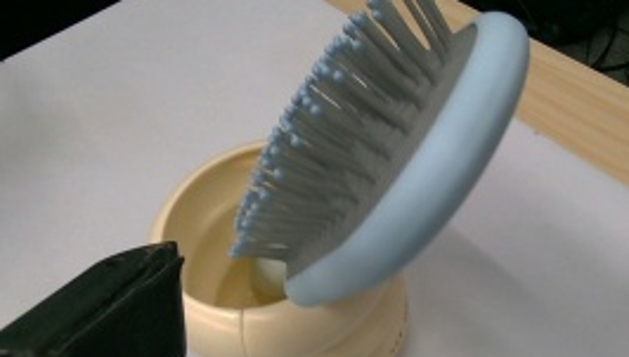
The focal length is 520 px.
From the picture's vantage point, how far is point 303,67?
1.379ft

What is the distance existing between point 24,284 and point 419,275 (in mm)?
247

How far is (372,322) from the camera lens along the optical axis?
0.204 metres

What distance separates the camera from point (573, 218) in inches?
11.04

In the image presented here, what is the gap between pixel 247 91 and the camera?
1.369 ft

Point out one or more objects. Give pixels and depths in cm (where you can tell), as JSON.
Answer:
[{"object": "brush", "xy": [391, 138]}, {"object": "cup", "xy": [284, 327], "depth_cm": 17.9}]

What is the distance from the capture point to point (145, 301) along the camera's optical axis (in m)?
0.074

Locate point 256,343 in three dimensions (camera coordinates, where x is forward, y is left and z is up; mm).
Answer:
(181, 20, -58)

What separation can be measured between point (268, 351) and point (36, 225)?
25.7 centimetres

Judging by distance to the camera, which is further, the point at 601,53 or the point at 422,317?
the point at 601,53

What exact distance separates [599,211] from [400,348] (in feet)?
0.463

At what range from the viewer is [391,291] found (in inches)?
8.34

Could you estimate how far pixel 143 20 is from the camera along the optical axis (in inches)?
20.31

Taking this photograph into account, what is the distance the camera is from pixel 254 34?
1.525ft

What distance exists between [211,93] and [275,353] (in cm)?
28.1

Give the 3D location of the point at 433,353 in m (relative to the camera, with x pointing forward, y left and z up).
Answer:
(0.251, -0.061, -0.089)

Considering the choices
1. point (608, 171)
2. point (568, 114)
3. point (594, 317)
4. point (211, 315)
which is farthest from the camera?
point (568, 114)

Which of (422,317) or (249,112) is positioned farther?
(249,112)
